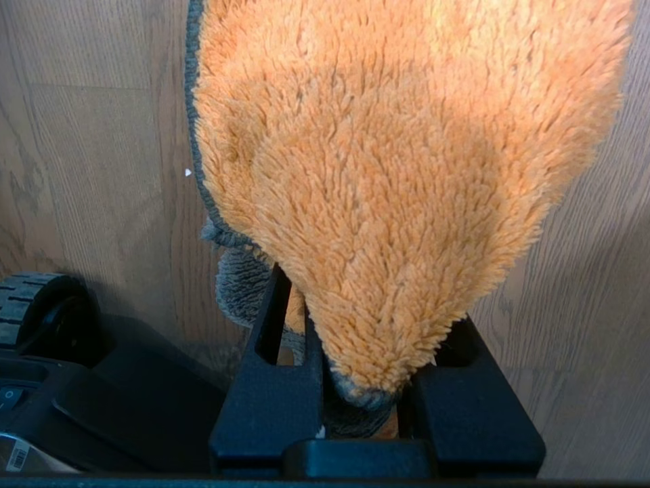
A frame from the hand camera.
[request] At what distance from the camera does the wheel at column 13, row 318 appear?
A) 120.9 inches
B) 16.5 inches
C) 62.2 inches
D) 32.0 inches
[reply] B
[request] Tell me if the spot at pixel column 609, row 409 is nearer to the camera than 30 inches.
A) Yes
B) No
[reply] A
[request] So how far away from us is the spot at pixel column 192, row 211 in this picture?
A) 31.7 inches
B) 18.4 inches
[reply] B
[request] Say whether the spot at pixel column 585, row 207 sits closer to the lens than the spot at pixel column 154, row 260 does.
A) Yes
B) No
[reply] A
